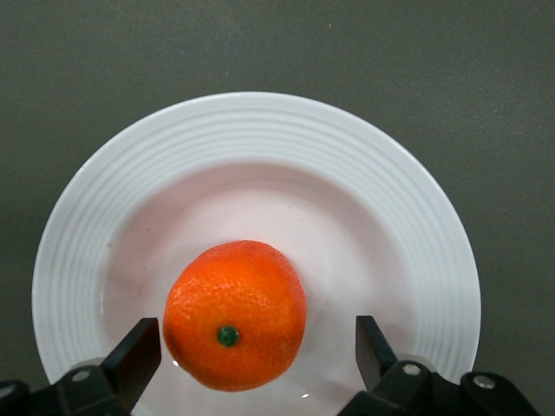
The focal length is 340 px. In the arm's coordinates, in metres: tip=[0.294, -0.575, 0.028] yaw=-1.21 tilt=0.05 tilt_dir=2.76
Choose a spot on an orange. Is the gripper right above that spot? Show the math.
Orange: pixel (236, 314)
Where the gripper would land: (258, 338)
Gap right in the picture: about -0.005 m
Gap up in the picture: about 0.026 m
Picture right, in the arm's axes = (cos(yaw), sin(yaw)) = (cos(-1.21), sin(-1.21)) = (0.353, -0.936)
Picture up, in the arm's axes = (-sin(yaw), cos(yaw)) = (0.936, 0.353)
Move = gap right * picture right + gap up * picture up = -0.005 * (0.353, -0.936) + 0.026 * (0.936, 0.353) = (0.023, 0.014) m
Target = tip + move = (0.294, -0.575) + (0.023, 0.014) = (0.317, -0.561) m
Distance to move = sqrt(0.023^2 + 0.014^2) = 0.027 m
Lined up (within 0.02 m)? 0.027 >= 0.02, so no
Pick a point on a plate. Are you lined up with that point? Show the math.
Plate: pixel (288, 172)
Where the gripper would land: (258, 338)
Gap right in the picture: about 0.015 m
Gap up in the picture: about 0.081 m
Picture right, in the arm's axes = (cos(yaw), sin(yaw)) = (cos(-1.21), sin(-1.21)) = (0.353, -0.936)
Picture up, in the arm's axes = (-sin(yaw), cos(yaw)) = (0.936, 0.353)
Move = gap right * picture right + gap up * picture up = 0.015 * (0.353, -0.936) + 0.081 * (0.936, 0.353) = (0.081, 0.015) m
Target = tip + move = (0.294, -0.575) + (0.081, 0.015) = (0.375, -0.560) m
Distance to move = sqrt(0.081^2 + 0.015^2) = 0.082 m
Lined up (within 0.02 m)? 0.082 >= 0.02, so no
